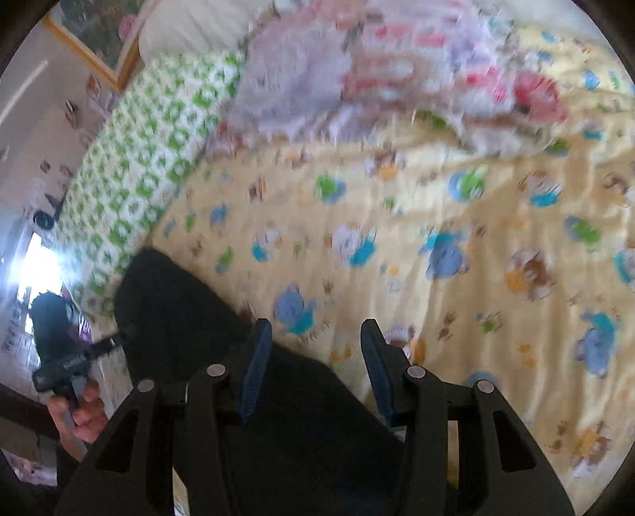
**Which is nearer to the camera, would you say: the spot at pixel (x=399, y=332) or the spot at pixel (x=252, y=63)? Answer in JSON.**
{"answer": "spot at pixel (x=399, y=332)"}

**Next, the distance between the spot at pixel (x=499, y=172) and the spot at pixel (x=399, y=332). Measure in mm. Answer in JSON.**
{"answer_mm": 132}

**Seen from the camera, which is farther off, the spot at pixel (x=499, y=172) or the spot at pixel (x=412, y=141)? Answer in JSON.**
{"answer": "spot at pixel (x=412, y=141)"}

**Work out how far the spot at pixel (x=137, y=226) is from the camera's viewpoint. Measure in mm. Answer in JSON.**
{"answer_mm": 327}

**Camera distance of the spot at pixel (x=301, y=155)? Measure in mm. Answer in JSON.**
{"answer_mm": 217}

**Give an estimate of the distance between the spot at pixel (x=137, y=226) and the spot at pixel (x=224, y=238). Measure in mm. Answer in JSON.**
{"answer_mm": 228}

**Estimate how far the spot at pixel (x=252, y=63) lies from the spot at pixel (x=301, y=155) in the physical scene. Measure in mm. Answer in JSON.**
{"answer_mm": 208}

